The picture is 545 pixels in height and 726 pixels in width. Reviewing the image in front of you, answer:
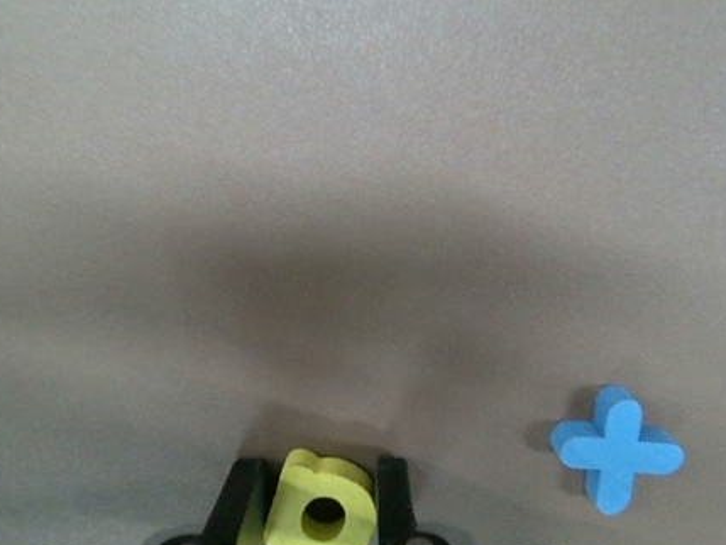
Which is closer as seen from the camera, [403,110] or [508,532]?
[403,110]

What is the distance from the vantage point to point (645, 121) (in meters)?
0.140

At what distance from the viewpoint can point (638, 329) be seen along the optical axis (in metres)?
0.152

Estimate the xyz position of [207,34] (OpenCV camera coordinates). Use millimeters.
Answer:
(-32, -49, 132)

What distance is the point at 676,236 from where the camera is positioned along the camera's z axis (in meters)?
0.147

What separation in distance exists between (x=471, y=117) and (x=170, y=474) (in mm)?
107

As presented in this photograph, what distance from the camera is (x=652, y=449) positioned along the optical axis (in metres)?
0.152

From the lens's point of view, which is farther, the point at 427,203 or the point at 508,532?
the point at 508,532

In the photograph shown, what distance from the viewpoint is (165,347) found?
14.8 cm

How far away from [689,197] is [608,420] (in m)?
0.053

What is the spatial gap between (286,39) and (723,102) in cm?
9.4

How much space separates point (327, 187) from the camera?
0.140m

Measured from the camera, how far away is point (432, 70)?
0.135 m

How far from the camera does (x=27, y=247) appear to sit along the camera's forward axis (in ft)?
0.463

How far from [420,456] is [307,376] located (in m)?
0.034

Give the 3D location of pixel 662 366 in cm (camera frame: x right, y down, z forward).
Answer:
(7.0, 2.2, 15.4)

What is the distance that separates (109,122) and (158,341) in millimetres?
49

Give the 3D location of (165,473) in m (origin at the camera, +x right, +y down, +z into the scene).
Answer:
(-0.047, 0.047, 0.155)

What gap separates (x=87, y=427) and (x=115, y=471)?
1.3 centimetres

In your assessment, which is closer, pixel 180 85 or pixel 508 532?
pixel 180 85

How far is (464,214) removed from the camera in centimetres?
14.3
